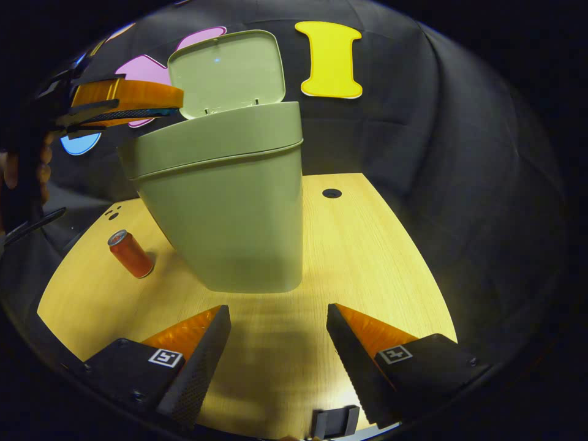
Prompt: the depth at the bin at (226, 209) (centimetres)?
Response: 18.8 centimetres

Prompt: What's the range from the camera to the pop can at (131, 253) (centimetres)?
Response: 29.2 centimetres

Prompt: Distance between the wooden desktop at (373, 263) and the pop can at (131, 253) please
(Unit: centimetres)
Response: 47.3 centimetres

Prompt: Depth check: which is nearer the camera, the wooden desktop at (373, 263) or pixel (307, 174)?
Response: the wooden desktop at (373, 263)

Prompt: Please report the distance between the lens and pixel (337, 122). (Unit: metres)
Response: 0.487 metres

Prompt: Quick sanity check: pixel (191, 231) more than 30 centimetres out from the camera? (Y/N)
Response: N

